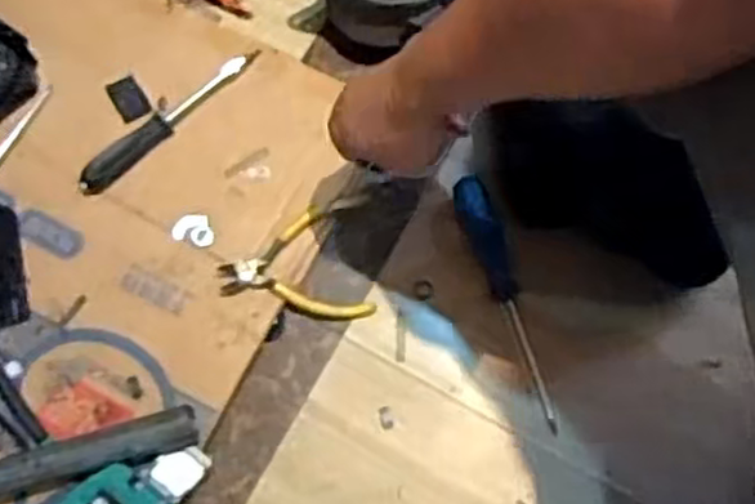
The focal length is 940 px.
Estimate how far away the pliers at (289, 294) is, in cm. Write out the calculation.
Edge pixels: (225, 292), (362, 200)
Real span across the view ≈ 12.6 cm
Apparent span = sqrt((362 - 225)^2 + (292 - 200)^2) = 165 px
Depth = focal length * real span / apparent span = 940 * 12.6 / 165 = 71.8 cm
